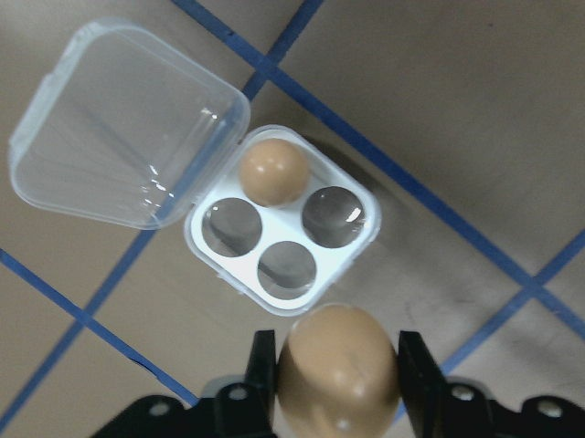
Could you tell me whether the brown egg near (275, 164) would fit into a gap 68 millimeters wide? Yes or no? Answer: Yes
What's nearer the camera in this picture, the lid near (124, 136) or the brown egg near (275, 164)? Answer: The brown egg
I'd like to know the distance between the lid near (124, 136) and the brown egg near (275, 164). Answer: 13.0 centimeters
